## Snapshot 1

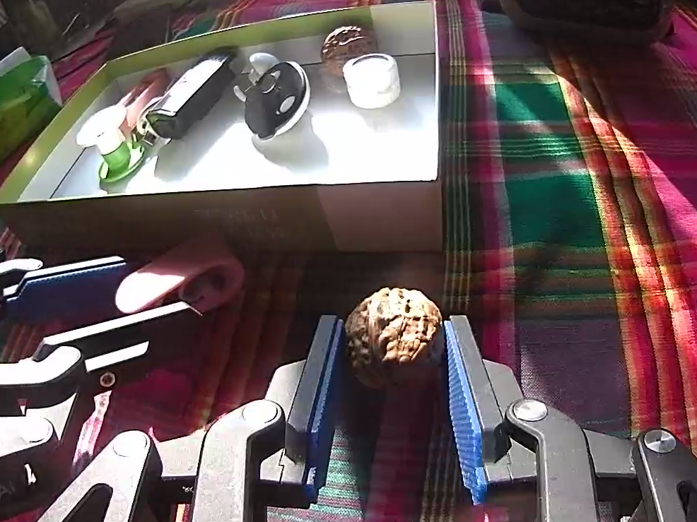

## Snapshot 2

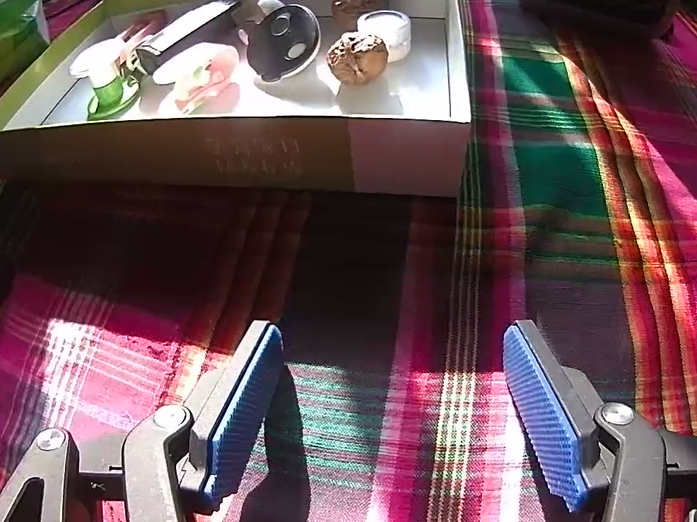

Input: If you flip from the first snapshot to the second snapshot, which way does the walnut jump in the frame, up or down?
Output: up
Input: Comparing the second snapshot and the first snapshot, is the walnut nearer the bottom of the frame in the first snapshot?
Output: yes
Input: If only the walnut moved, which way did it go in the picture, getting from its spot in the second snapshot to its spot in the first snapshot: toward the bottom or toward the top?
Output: toward the bottom
